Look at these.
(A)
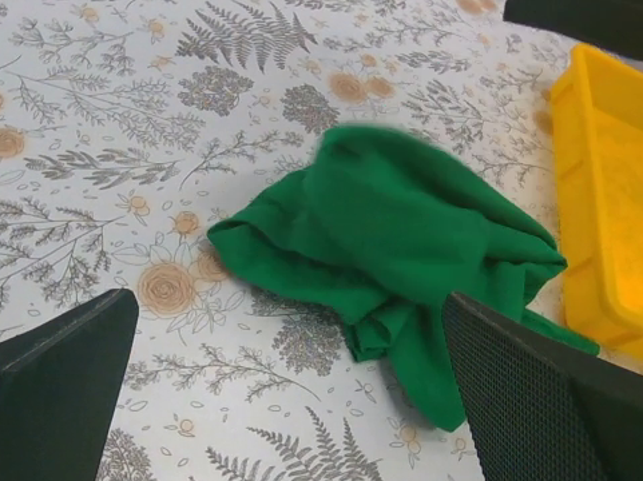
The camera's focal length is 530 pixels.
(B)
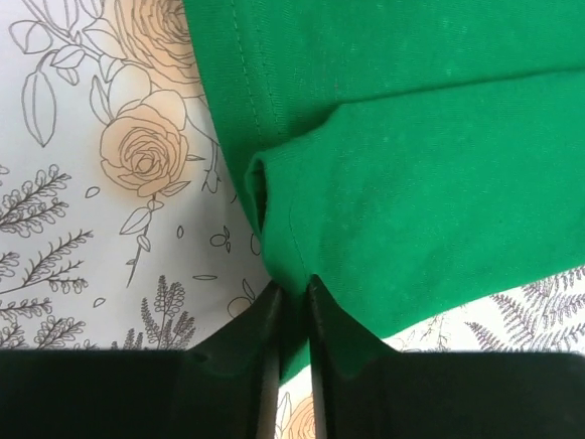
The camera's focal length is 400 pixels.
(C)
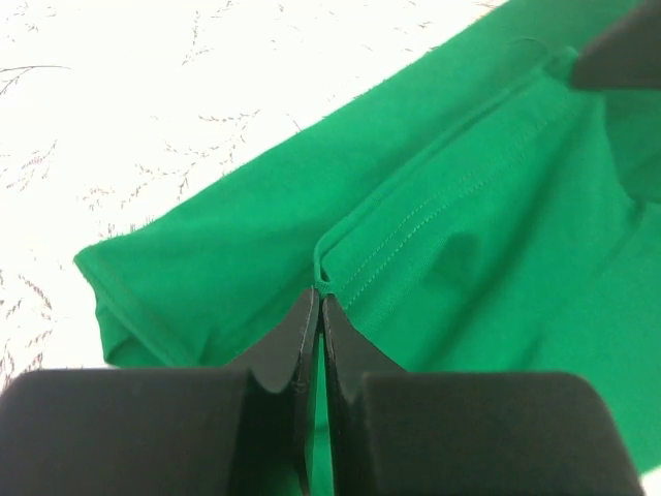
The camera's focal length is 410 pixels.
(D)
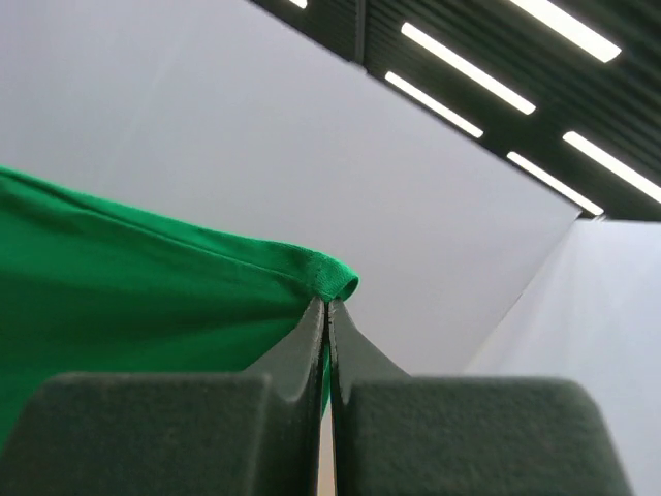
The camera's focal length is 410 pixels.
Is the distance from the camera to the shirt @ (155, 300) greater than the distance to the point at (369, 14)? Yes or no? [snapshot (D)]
no
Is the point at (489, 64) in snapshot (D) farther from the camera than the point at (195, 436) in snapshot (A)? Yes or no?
yes
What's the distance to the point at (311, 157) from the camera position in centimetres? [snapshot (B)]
~13.8 cm
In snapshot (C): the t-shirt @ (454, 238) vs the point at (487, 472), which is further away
the t-shirt @ (454, 238)
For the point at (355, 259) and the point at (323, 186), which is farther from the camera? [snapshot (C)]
the point at (323, 186)
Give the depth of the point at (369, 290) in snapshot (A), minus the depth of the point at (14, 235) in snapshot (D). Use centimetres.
20.1 cm
